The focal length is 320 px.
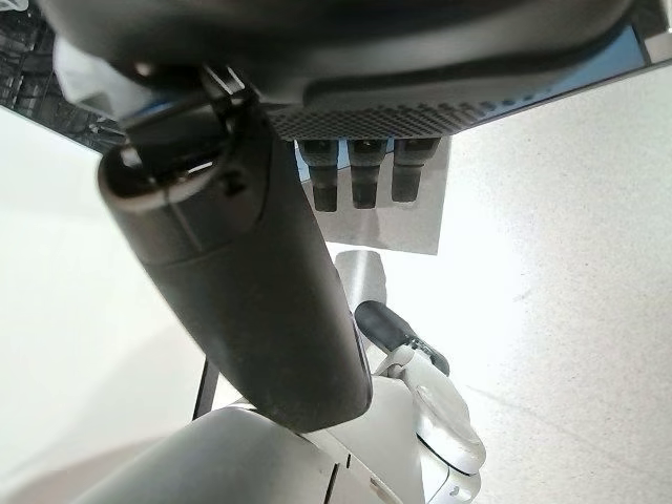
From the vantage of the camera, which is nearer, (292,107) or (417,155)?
(292,107)

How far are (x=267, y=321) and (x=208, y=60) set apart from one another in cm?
4.6

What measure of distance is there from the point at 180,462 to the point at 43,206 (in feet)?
1.15

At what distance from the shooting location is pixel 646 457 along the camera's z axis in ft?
1.66

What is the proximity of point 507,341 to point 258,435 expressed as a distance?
0.60 meters

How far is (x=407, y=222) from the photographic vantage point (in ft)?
2.14

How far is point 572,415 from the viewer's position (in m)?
0.55

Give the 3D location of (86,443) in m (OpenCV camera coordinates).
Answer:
(-0.300, 0.219, 0.379)

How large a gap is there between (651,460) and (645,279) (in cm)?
29.8

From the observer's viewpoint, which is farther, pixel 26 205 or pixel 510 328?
pixel 510 328

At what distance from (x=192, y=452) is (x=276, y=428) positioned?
26 millimetres

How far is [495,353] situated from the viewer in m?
0.59

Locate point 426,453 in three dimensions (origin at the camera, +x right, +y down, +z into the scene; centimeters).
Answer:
(7.0, 14.6, 24.3)

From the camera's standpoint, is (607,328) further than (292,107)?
Yes

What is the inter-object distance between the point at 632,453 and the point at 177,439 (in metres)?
0.73

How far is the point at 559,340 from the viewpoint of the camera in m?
0.57

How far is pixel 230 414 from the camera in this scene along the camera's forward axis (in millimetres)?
107

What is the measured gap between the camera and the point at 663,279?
540 mm

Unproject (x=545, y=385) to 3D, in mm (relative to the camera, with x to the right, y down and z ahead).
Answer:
(375, 220, 565)

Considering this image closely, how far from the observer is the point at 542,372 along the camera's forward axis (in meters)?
0.57

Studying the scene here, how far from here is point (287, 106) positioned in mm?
62

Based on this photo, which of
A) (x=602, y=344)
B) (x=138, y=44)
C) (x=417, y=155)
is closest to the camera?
(x=138, y=44)

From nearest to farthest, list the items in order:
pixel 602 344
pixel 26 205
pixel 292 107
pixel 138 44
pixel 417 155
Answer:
pixel 138 44 → pixel 292 107 → pixel 417 155 → pixel 26 205 → pixel 602 344
